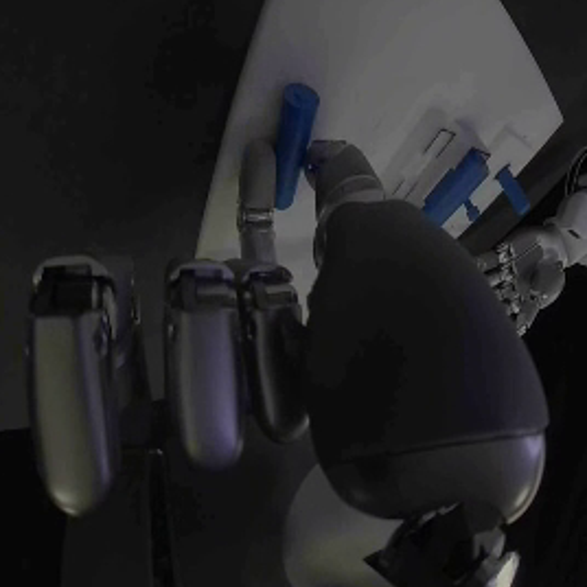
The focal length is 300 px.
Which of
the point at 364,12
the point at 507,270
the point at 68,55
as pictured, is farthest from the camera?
the point at 507,270

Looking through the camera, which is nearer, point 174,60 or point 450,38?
point 174,60

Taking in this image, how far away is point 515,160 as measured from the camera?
255 mm

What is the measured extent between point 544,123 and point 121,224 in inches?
15.47

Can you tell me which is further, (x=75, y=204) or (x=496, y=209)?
(x=496, y=209)

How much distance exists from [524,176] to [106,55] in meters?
0.501

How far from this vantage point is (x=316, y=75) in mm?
103

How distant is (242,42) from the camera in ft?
0.279

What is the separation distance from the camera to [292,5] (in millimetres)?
77

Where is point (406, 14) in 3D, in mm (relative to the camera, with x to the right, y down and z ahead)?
(46, -91, 92)

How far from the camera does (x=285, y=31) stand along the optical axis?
8.5 centimetres

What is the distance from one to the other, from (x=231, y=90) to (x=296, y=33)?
3.1cm

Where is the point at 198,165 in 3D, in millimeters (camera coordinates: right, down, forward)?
(-43, -44, 121)

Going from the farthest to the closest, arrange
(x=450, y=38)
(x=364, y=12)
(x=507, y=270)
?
(x=507, y=270) → (x=450, y=38) → (x=364, y=12)

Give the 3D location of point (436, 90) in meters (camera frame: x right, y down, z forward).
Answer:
(0.080, -0.088, 0.133)

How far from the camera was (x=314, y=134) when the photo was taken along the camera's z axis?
0.420 feet

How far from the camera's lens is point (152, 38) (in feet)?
0.238

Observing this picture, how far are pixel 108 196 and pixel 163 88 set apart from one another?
5.1 cm

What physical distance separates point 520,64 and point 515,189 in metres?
0.119

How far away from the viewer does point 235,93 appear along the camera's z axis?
3.94 inches

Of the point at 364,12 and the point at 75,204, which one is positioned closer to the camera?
the point at 364,12

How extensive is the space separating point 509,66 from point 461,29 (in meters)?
0.072

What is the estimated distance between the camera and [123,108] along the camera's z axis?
87mm
